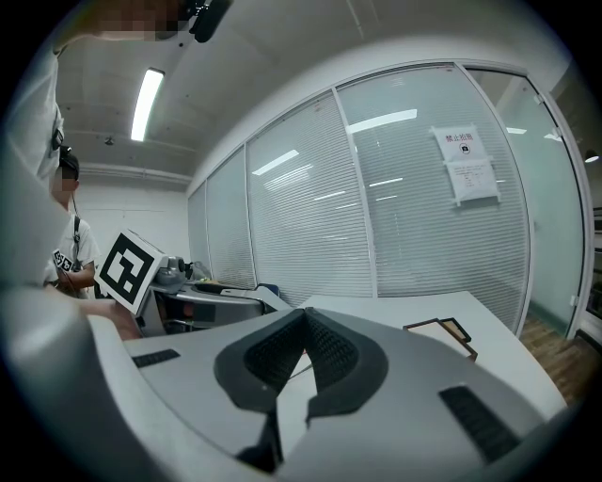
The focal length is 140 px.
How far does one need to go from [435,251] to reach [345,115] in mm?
1089

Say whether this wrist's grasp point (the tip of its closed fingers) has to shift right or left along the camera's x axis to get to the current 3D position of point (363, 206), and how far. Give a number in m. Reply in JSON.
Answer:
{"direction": "right", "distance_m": 0.357}

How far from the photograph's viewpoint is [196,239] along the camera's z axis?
89.97 inches

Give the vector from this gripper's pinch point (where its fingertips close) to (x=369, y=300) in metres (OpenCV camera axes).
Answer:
(0.384, 0.310, 0.664)

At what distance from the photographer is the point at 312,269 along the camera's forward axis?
1030mm

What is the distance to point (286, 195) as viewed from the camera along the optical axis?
1129 millimetres

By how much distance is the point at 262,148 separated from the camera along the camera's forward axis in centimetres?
127.5

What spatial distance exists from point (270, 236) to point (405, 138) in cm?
124.4

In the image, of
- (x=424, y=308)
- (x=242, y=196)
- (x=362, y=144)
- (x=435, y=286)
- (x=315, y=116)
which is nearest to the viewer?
(x=424, y=308)

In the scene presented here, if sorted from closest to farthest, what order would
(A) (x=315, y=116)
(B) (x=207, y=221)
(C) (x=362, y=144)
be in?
1. (C) (x=362, y=144)
2. (A) (x=315, y=116)
3. (B) (x=207, y=221)

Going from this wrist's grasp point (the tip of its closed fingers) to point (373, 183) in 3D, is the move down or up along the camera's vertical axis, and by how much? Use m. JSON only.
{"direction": "up", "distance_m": 0.398}

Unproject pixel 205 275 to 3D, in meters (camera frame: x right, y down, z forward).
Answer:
(-1.728, 0.614, 2.125)

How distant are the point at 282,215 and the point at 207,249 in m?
1.651

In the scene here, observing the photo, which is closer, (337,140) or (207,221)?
(337,140)

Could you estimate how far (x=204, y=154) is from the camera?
2.055 m

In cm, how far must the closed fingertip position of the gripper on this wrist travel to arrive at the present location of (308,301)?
87.5

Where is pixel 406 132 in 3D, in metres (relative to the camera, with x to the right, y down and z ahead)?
(0.625, -0.666, 0.646)

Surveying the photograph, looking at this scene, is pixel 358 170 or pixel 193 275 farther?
pixel 193 275

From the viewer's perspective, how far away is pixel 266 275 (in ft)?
4.222

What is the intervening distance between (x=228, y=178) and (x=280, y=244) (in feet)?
3.975

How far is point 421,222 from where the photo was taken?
664mm

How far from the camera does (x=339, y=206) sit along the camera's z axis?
909mm

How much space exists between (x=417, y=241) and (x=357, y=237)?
34.8cm

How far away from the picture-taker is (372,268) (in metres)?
0.805

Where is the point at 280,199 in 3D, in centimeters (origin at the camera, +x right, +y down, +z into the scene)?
(-21.0, -34.2, 116.3)

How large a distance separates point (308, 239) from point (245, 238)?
76.5 centimetres

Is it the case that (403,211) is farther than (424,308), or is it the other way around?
(403,211)
